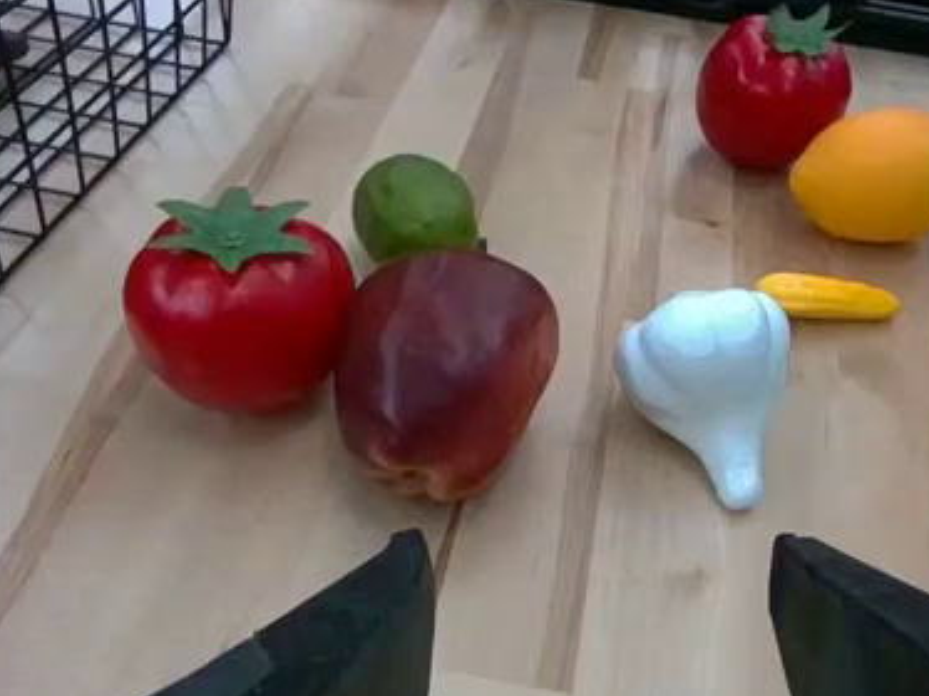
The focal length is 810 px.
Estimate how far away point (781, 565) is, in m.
0.104
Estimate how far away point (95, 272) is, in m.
0.317
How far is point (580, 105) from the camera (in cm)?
42.3
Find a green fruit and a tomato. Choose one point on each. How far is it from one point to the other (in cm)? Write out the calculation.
Green fruit: pixel (413, 195), depth: about 29.8 cm
Tomato: pixel (242, 282), depth: about 23.4 cm
Difference in the image plane: about 6.0 cm
Depth difference = 29.8 - 23.4 = 6.4 cm
Distance = sqrt(difference in the image plane^2 + depth difference^2) = sqrt(6.0^2 + 6.4^2) = 8.8 cm
